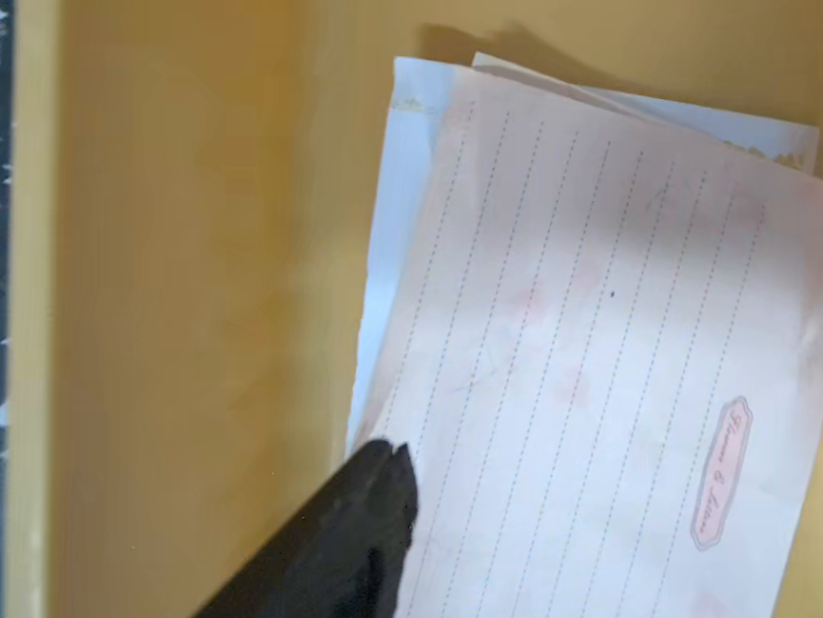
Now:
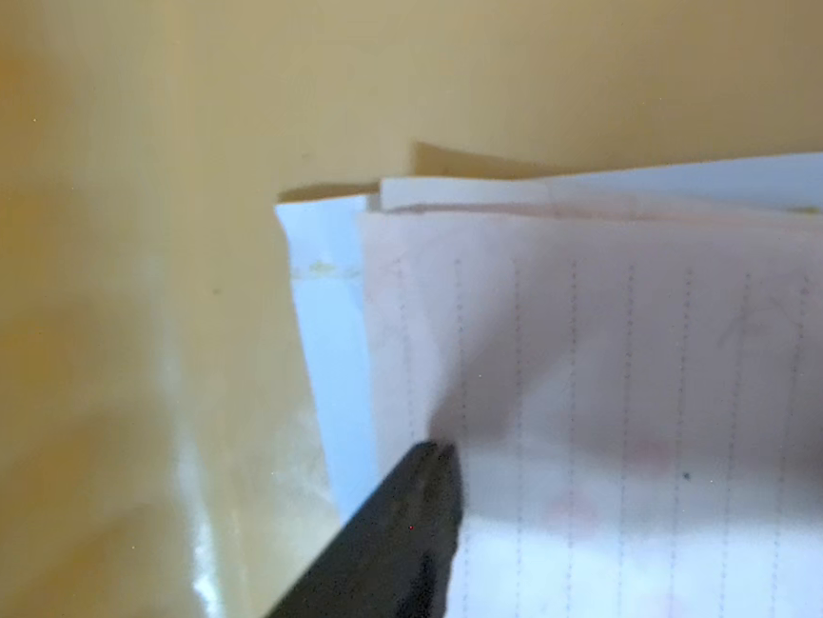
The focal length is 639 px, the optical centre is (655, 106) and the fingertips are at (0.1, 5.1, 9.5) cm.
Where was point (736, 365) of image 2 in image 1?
[654, 222]
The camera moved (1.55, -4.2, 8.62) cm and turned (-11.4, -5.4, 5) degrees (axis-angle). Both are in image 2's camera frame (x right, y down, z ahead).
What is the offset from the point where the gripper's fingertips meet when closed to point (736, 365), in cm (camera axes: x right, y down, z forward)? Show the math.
Match in image 1: (654, 222)
Lens distortion: small
With the camera's turn undone = (654, 222) rotated by (11.4, 5.4, -5) degrees = (719, 91)
Shift in y = 91 - 365 = -274 px
Pixels from centre = 91 - 106 = -15 px
Depth = (focal length * move down - pixels from centre * move ahead) / shift = (639 * (-4.2) - (-15) * 8.62) / (-274) = (-2683.8 - (-129.3)) / (-274) = -2554.5 / (-274) = 9.3 cm
Right of the camera: about 1.2 cm
Down from the camera: about 3.5 cm
From the fingertips = (right, down, depth) - fingertips = (1.2, 3.5, 9.3) - (0.1, 5.1, 9.5) = (1.1, -1.6, -0.2) cm
Is that point where the fingertips would close? maybe
